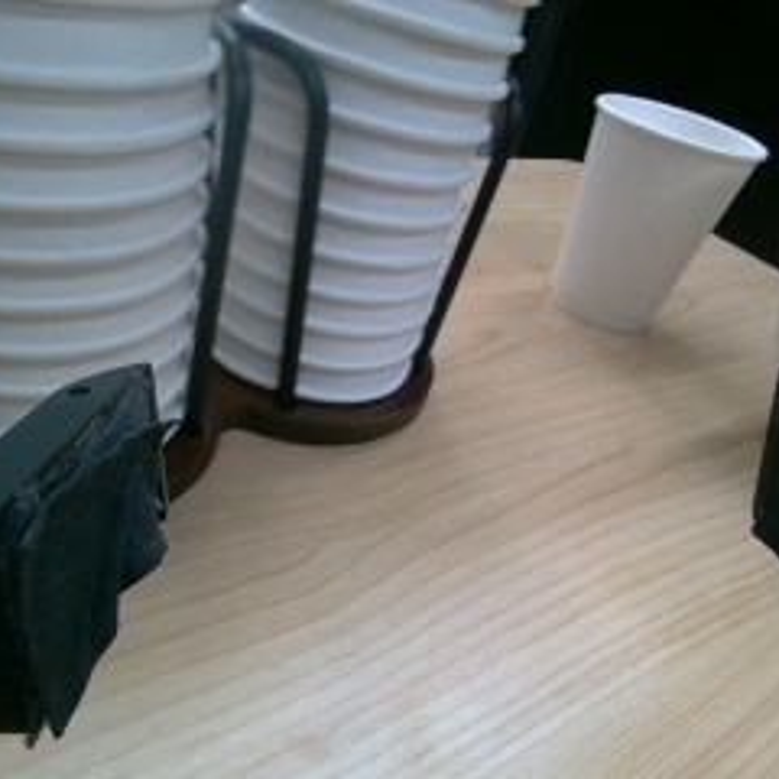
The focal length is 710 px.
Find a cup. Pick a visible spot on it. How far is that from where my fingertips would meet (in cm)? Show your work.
Where the fingertips would meet: at (451, 401), depth ≈ 11.2 cm
Cup: at (670, 160), depth ≈ 33.4 cm
Forward = object depth - fingertip depth = 33.4 - 11.2 = 22.2 cm
Right of the fingertips ≈ 12.4 cm
Down from the fingertips ≈ -11.1 cm
Total distance = √(forward² + right² + down²) = √(22.2² + 12.4² + (-11.1)²) = 27.7 cm
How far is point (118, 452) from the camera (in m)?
0.083
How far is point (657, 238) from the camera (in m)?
0.360
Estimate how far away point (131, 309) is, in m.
0.181
